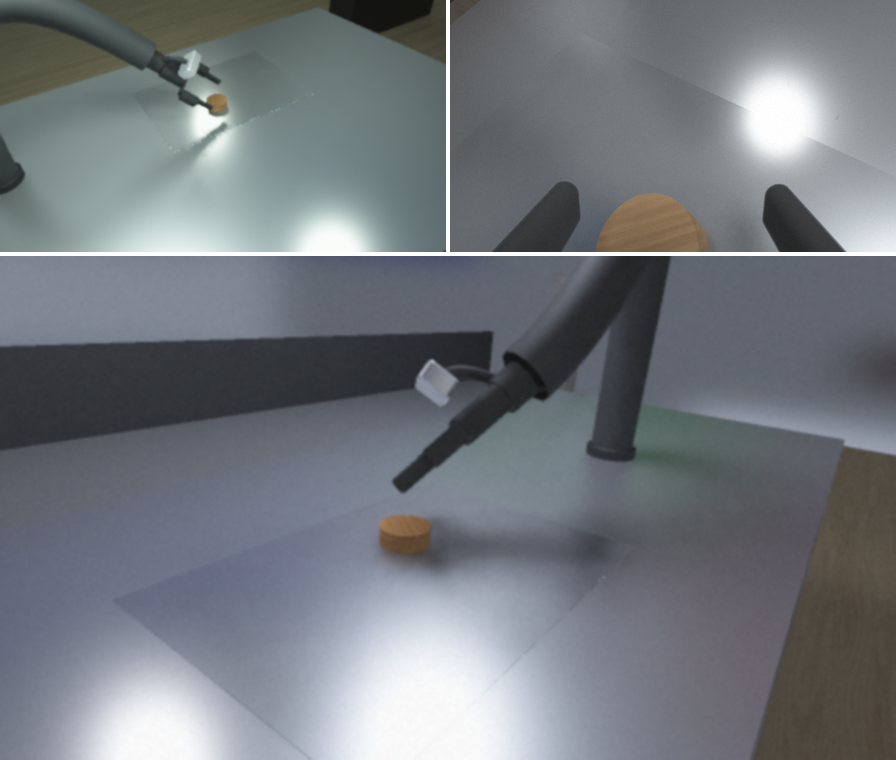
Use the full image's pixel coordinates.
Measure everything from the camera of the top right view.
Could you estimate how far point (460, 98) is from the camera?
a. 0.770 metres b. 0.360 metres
b. 0.360 metres
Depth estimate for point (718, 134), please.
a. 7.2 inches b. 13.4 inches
a. 7.2 inches
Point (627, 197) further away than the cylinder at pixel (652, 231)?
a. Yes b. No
a. Yes
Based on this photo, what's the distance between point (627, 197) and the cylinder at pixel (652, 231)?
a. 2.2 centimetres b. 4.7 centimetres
b. 4.7 centimetres
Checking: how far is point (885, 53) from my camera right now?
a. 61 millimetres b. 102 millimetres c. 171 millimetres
c. 171 millimetres
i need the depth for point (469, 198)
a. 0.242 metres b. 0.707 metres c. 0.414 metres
a. 0.242 metres
